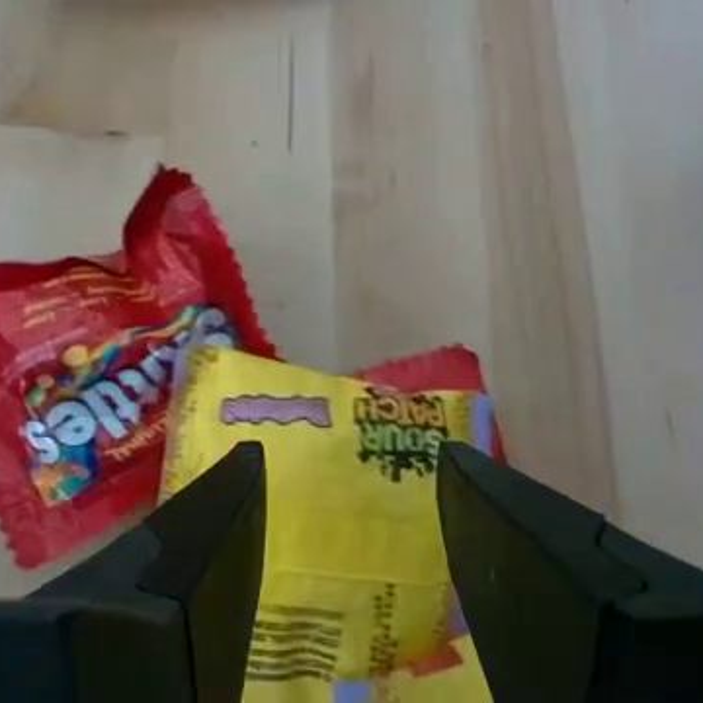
In this photo, is the gripper on the left or the right side of the red packet at (67, 393)?
Answer: right
To end up at the red packet at (67, 393), should the yellow packet at (330, 442) be nudged left or right?
Answer: left
